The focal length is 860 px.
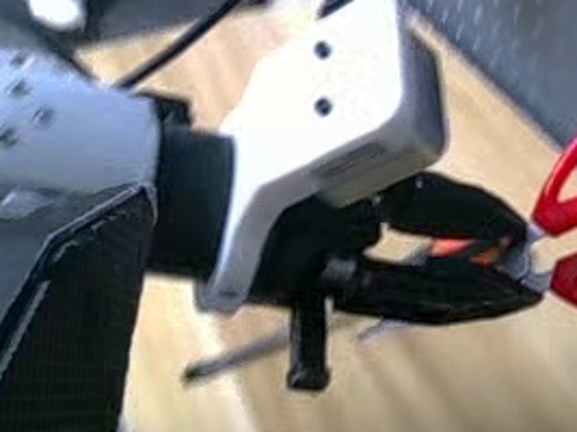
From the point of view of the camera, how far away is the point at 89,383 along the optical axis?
8.5 cm

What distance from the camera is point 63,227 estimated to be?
0.281 feet

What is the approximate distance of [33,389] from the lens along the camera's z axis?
7.3 cm

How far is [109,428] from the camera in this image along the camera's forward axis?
0.091 meters

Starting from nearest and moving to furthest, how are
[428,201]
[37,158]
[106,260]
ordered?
[106,260]
[37,158]
[428,201]

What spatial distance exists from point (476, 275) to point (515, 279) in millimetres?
17

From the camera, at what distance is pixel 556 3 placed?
1.658 feet

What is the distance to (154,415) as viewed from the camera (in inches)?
16.36

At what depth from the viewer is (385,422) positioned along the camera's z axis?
39.4 cm

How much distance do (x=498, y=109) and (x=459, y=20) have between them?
101mm

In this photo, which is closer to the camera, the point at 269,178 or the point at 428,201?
the point at 269,178

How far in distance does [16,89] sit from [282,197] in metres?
0.081

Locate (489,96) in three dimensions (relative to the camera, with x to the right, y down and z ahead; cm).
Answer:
(14.4, -8.5, 58.5)

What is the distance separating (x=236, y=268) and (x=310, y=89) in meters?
0.061

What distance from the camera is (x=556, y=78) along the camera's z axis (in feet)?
1.750

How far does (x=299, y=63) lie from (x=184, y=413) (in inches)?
8.67

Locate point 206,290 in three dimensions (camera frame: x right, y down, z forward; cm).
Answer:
(-2.5, 2.4, 27.7)

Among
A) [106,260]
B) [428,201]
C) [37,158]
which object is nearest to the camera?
[106,260]

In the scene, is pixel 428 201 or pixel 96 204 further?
pixel 428 201

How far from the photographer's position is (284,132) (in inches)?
9.83

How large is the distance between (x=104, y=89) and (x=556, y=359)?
262 mm

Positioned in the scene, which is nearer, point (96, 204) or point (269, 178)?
point (96, 204)

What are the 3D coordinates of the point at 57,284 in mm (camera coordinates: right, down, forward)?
(-20, 6, 77)
